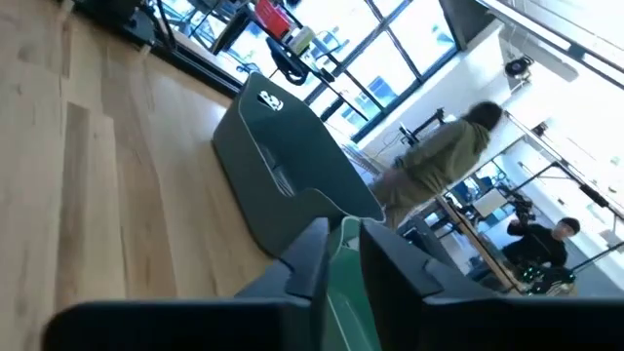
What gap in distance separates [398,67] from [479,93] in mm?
1320

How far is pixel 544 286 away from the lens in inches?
111.34

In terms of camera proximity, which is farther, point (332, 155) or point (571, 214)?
point (571, 214)

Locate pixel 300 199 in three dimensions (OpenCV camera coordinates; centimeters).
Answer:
(-2.0, 2.7, 36.1)

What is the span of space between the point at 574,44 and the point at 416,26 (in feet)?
7.032

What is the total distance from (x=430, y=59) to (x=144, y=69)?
5.239 m

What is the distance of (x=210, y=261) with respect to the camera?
0.329 m

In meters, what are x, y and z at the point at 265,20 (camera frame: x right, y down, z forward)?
(-0.367, -1.082, 2.204)

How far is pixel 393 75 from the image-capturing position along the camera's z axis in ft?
16.557

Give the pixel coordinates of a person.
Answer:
[444, 155]

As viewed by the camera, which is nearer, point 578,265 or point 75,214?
point 75,214

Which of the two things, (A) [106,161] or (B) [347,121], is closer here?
(A) [106,161]

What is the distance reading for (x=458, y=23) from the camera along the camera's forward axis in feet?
14.706

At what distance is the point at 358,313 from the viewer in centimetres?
44.7

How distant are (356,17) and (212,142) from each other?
4.383 m

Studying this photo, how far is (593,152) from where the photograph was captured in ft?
12.234

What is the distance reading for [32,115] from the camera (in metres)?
0.285

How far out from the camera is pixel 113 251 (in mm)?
258
